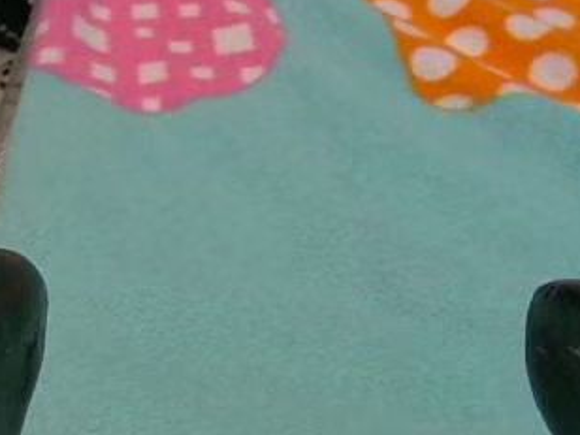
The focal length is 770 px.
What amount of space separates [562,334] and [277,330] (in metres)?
0.146

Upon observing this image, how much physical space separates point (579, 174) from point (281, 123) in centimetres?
11.7

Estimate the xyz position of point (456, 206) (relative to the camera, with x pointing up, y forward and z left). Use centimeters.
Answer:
(0.4, 28.1, -6.0)

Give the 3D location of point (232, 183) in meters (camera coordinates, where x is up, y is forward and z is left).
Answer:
(0.013, 0.280, 0.022)

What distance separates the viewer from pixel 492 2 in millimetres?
388

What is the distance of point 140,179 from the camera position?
0.907 ft

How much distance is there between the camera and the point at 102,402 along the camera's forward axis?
0.210 meters

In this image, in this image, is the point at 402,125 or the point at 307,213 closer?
the point at 307,213

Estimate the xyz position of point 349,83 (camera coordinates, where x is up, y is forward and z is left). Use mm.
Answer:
(57, 330, -24)

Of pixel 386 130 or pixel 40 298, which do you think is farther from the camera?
pixel 386 130

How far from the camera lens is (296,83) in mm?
327

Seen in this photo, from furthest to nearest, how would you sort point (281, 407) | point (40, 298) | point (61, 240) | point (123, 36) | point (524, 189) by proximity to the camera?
point (123, 36), point (524, 189), point (61, 240), point (281, 407), point (40, 298)

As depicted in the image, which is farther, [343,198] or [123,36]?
[123,36]

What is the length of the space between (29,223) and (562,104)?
22.4 centimetres

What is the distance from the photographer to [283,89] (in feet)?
1.064

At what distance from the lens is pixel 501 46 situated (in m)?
0.361

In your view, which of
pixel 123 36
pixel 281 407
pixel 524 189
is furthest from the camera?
pixel 123 36

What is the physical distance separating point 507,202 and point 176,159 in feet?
0.407

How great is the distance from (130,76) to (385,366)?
0.169 meters

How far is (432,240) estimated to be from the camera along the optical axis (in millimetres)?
268

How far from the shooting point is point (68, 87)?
30.8cm

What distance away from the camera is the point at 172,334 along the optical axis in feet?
0.752

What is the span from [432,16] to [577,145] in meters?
0.104
